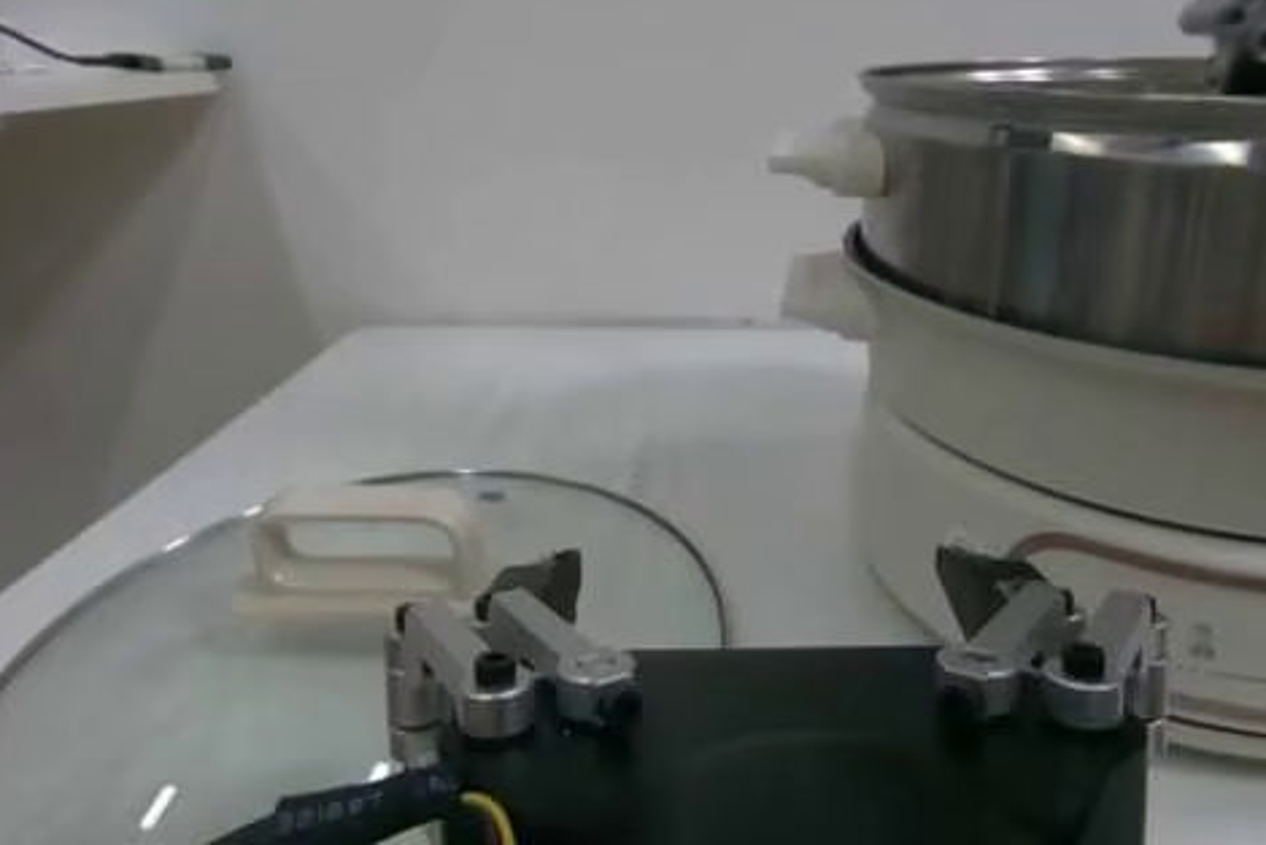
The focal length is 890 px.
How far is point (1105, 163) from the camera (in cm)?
25.0
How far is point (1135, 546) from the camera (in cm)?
28.0
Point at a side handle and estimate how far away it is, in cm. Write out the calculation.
Pixel: (830, 160)
Edge pixels: (767, 157), (886, 157)
Span in pixels = 886 − 767 = 119 px
Real span ≈ 4.6 cm
Distance from the camera = focal length × real span ÷ span in pixels = 890 × 4.6 ÷ 119 = 34.4 cm
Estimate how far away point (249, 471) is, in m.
0.517
